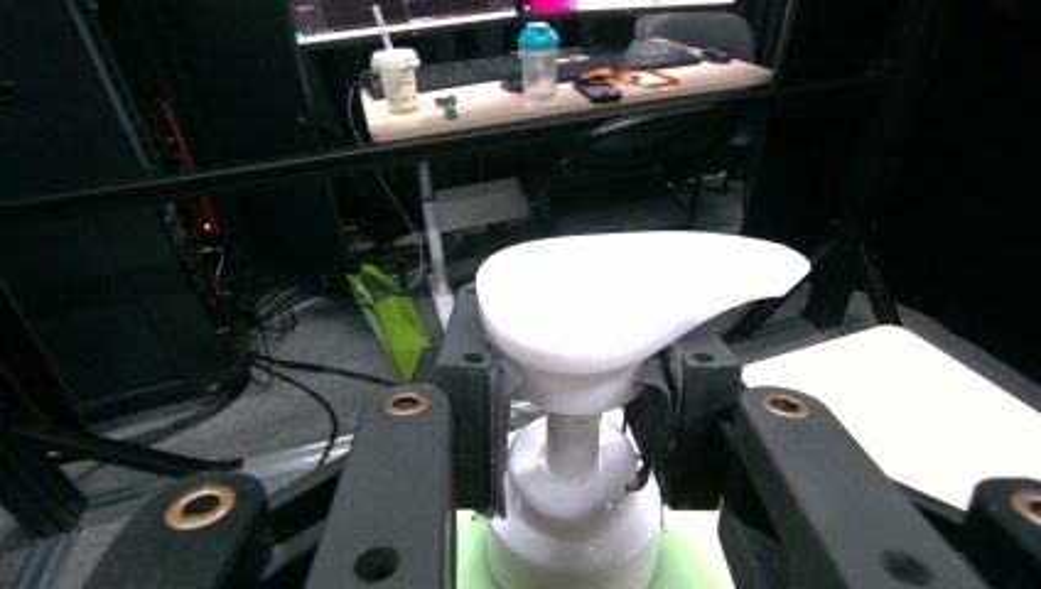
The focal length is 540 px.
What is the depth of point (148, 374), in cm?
137.5
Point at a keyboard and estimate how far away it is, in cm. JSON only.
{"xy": [649, 55], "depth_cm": 146.7}
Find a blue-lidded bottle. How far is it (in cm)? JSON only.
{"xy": [541, 42], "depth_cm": 113.8}
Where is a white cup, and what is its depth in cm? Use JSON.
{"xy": [396, 62], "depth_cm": 115.3}
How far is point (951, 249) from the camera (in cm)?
125.1
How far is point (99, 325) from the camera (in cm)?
126.9
